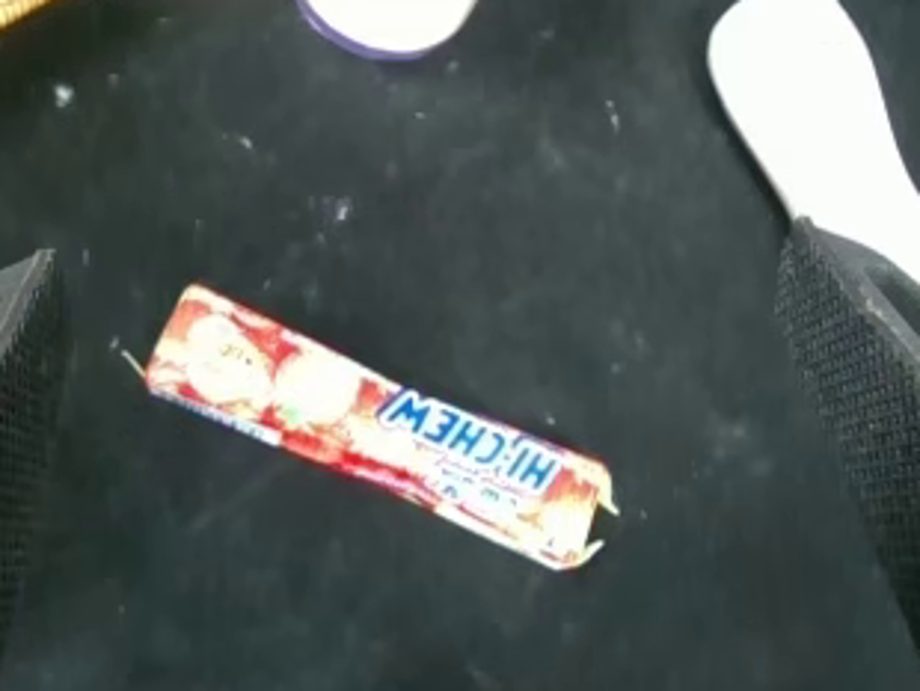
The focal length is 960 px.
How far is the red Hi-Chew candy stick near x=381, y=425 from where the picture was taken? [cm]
Depth: 25.2 centimeters.
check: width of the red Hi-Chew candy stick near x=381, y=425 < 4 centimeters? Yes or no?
yes
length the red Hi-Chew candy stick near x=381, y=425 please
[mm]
Best guess, 125 millimeters.
